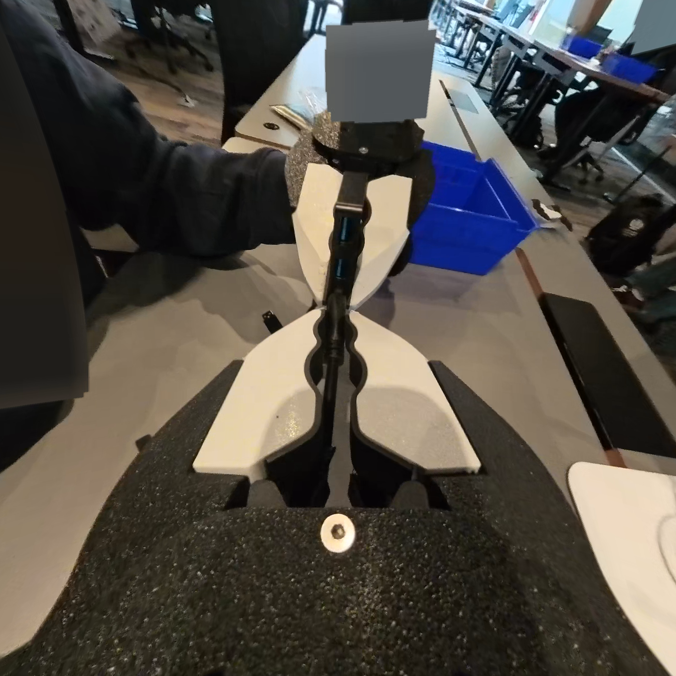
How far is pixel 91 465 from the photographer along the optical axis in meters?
0.216

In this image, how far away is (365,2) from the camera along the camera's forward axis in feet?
0.451

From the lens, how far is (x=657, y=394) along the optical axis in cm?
39.0

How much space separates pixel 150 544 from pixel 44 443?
0.854 feet

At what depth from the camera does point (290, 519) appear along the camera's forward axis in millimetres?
50

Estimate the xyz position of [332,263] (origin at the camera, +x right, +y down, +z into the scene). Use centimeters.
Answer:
(-0.2, -3.4, 12.8)

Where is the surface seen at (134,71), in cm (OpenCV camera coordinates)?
(-169.3, -222.0, 236.1)

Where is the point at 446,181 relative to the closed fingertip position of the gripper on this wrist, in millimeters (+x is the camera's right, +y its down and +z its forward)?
(202, -278, 382)

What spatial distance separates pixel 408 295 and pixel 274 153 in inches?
9.36

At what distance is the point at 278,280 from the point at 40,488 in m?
0.281

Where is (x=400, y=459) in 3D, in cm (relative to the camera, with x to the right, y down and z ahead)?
(1.4, 2.8, 6.4)

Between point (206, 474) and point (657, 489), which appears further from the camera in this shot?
point (657, 489)

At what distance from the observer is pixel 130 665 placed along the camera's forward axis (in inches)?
1.41

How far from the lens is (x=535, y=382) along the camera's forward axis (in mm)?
356

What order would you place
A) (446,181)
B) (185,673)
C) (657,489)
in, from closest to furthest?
1. (185,673)
2. (657,489)
3. (446,181)

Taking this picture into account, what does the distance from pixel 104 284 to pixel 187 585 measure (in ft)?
1.216

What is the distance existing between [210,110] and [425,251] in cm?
270.7

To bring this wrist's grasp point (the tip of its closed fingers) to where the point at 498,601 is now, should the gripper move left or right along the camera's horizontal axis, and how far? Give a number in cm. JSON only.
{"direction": "right", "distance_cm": 2.3}

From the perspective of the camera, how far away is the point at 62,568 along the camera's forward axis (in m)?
0.183

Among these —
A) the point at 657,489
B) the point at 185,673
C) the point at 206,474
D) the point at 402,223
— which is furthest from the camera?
the point at 657,489

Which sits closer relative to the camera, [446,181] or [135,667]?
[135,667]

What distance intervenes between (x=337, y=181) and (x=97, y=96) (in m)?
0.256

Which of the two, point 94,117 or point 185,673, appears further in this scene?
point 94,117

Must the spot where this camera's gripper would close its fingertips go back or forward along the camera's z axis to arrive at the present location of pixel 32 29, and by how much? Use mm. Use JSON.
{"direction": "forward", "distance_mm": 64}

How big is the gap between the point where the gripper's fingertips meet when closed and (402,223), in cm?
6.6

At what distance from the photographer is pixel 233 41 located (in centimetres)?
84.5

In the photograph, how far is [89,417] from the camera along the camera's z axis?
235 mm
